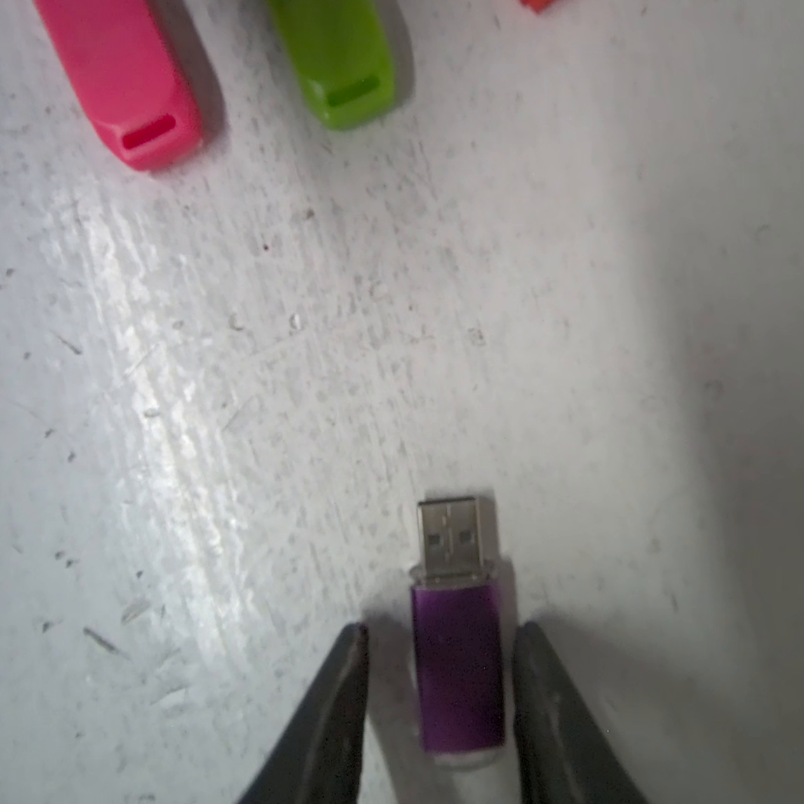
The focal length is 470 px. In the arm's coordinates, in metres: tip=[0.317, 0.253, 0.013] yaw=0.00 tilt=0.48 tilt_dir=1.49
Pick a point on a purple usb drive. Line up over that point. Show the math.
Purple usb drive: pixel (458, 678)
Where the gripper would land: (444, 649)
Offset right in the picture ≈ 0.002 m
Offset up in the picture ≈ -0.003 m
Picture right, in the arm's axes = (cos(yaw), sin(yaw)) = (cos(0.00), sin(0.00)) = (1.000, 0.000)
Picture up, in the arm's axes = (-sin(yaw), cos(yaw)) = (0.000, 1.000)
Move = offset right · picture right + offset up · picture up = 0.002 · (1.000, 0.000) + (-0.003) · (0.000, 1.000) = (0.002, -0.003) m
Target = tip + move = (0.317, 0.253) + (0.002, -0.003) = (0.319, 0.250) m
Length of the move = √(0.002² + (-0.003)²) = 0.004 m
Lined up to begin with (within 0.02 m)? 0.004 < 0.02, so yes
